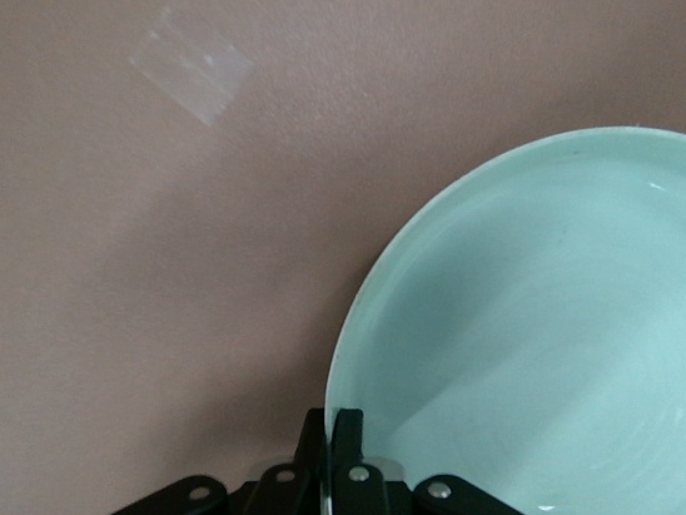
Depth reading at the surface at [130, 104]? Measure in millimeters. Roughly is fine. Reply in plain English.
Seen from the camera, the surface at [130, 104] lies at a depth of 145 millimetres.
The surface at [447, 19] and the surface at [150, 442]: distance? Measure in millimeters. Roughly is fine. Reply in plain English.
The straight-line distance between the surface at [447, 19] and the surface at [150, 442] is 165 millimetres.
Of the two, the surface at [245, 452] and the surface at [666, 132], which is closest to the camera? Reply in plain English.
Between the surface at [245, 452] and the surface at [666, 132], the one more in the foreground is the surface at [666, 132].
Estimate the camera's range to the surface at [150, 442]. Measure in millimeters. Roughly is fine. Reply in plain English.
From where the picture was taken, the surface at [150, 442] is about 164 millimetres away.
